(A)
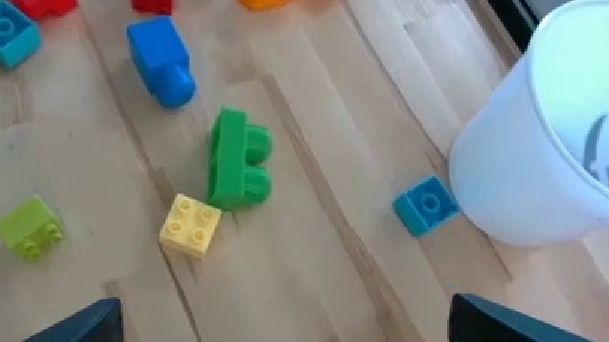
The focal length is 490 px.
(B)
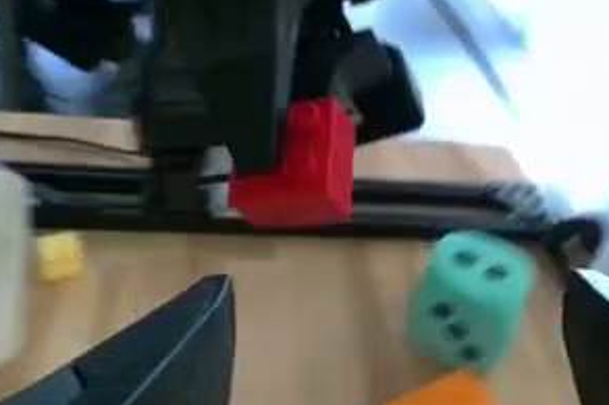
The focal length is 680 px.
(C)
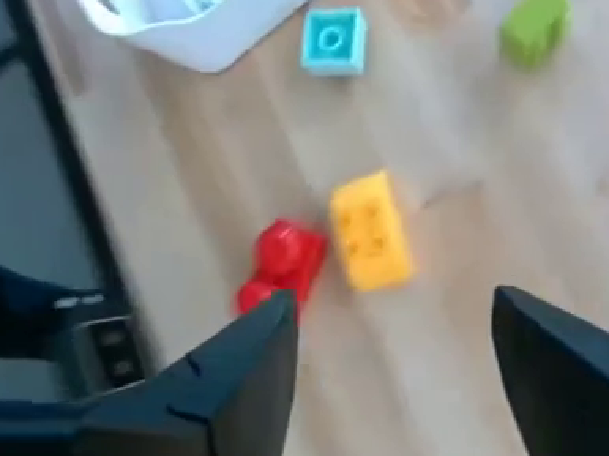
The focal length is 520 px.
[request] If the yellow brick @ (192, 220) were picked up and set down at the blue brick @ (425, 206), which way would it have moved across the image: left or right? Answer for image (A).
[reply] right
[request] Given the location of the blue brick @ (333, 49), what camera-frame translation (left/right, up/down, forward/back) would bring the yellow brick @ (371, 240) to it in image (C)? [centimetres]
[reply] left by 2.1 cm, then up by 10.7 cm, then forward by 1.0 cm
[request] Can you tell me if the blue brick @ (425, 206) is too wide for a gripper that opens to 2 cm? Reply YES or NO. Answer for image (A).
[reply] YES
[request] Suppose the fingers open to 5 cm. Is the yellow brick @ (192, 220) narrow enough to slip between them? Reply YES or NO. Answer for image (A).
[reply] YES
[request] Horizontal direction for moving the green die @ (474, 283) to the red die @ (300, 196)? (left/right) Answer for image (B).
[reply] left
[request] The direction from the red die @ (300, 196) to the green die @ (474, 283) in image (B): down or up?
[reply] down
